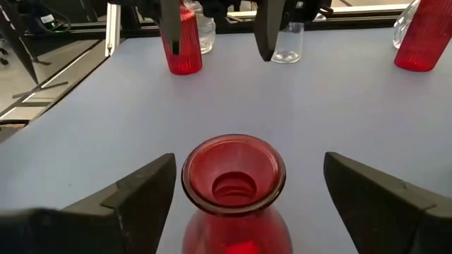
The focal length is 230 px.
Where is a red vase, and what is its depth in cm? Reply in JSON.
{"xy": [233, 169], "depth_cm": 10.6}
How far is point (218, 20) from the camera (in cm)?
51.6
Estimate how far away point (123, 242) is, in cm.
6.3
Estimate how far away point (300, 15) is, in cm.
19.6
